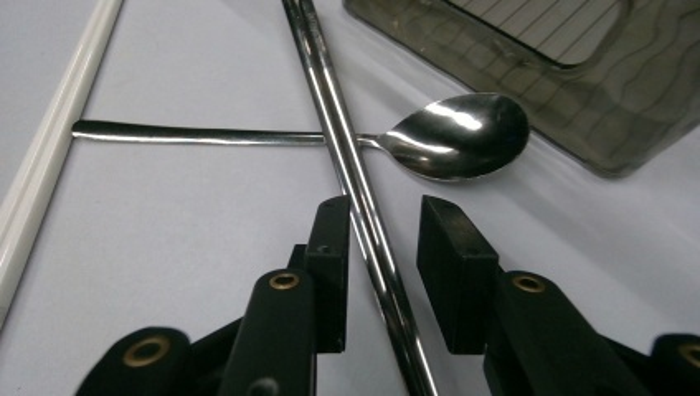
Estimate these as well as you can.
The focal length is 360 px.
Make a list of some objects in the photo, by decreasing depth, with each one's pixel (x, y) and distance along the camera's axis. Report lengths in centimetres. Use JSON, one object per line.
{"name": "silver metal chopstick", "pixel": [339, 132], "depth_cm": 14.4}
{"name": "white chopstick", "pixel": [30, 192], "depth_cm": 14.3}
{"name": "silver metal spoon", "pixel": [468, 136], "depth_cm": 12.8}

